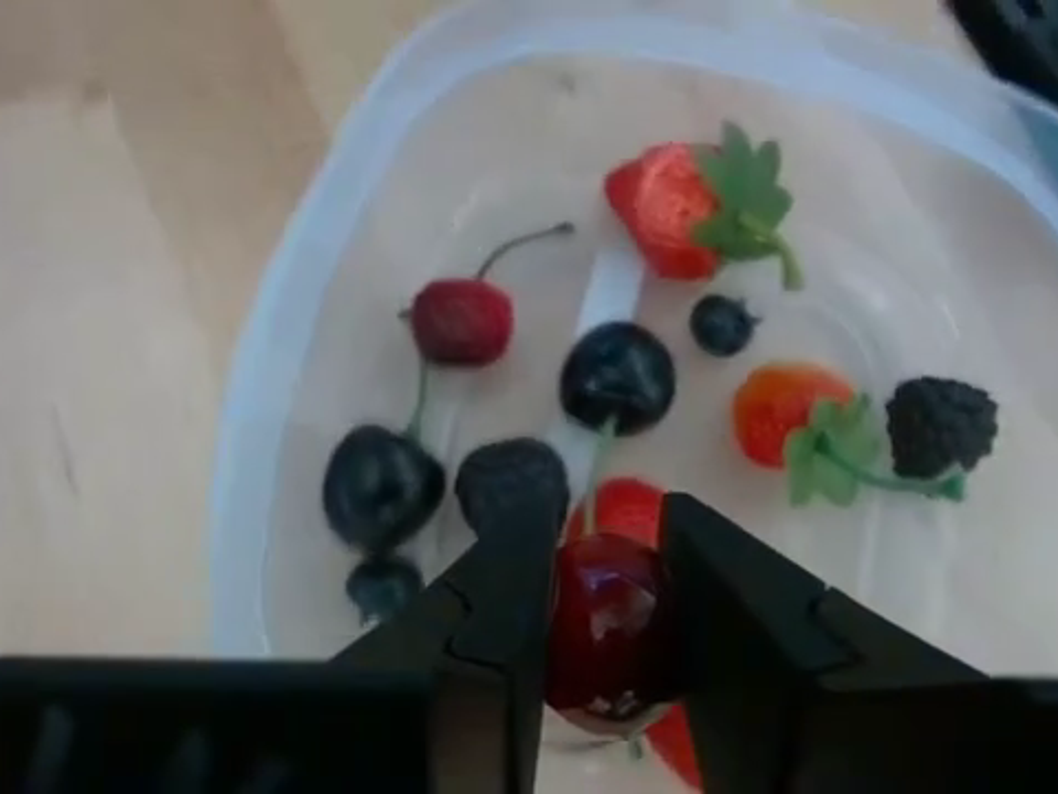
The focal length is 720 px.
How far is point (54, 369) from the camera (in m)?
0.16
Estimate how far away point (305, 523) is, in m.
0.16
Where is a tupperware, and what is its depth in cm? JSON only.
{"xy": [300, 420], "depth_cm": 16.4}
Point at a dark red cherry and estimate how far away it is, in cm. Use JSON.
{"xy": [602, 625], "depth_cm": 7.9}
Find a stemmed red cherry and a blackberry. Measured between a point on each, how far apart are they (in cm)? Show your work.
Stemmed red cherry: at (461, 323), depth ~ 15.7 cm
Blackberry: at (940, 420), depth ~ 14.6 cm
Difference across the image ~ 10.2 cm
Depth difference = 15.7 - 14.6 = 1.1 cm
Distance = sqrt(difference across the image**2 + depth difference**2) = sqrt(10.2**2 + 1.1**2) = 10.3 cm
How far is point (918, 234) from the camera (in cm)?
18.6
